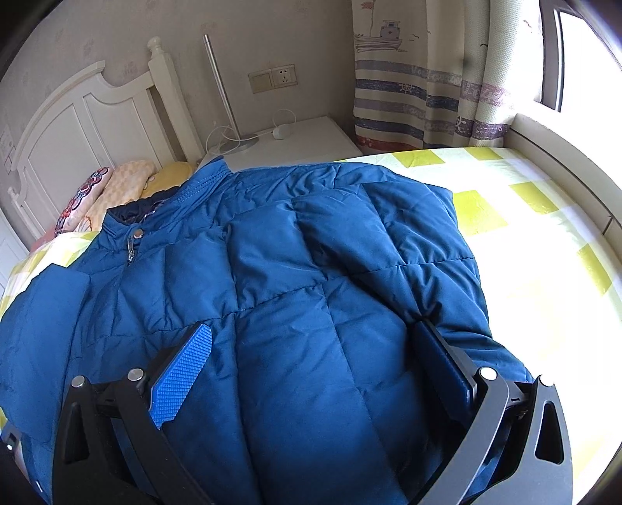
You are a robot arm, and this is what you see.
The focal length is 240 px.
Operator: Do you think the checked bed at pixel (505,217) or the point at (429,380) is closer to the camera?
a: the checked bed at pixel (505,217)
b: the point at (429,380)
Robot: b
Operator: What's the camera's distance to the point at (468,181)?
a: 50 cm
b: 74 cm
c: 23 cm
d: 34 cm
Robot: c
Operator: Which of the point at (290,433) or the point at (119,159) is the shorter distance from the camera?
a: the point at (290,433)
b: the point at (119,159)
Robot: a
Operator: Is the point at (192,444) located more distant from the camera compared to the point at (235,277)?
a: No
b: Yes
Robot: a
Operator: Give the depth of the point at (198,79) relative to the camera.
a: 119 cm
b: 63 cm
Robot: b
Operator: What distance separates the point at (198,79) from the checked bed at pixel (505,217)?
a: 65 cm
b: 98 cm
c: 148 cm
d: 223 cm
Robot: b
